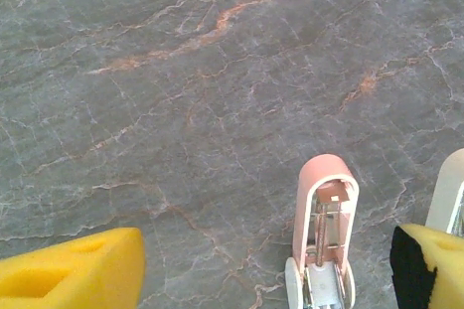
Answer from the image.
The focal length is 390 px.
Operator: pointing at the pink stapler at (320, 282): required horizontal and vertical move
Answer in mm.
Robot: 26 mm to the right; 82 mm down
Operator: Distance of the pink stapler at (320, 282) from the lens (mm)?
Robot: 181 mm
